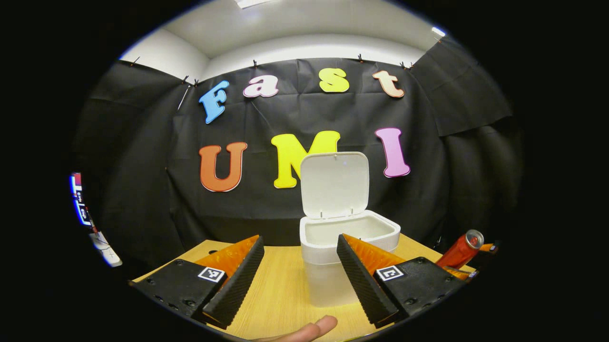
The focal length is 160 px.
depth to the surface at (x=238, y=270) = 0.078 meters
sensor-to-surface at (x=228, y=216) distance = 0.675 meters
the surface at (x=288, y=139) range from camera = 0.729 meters
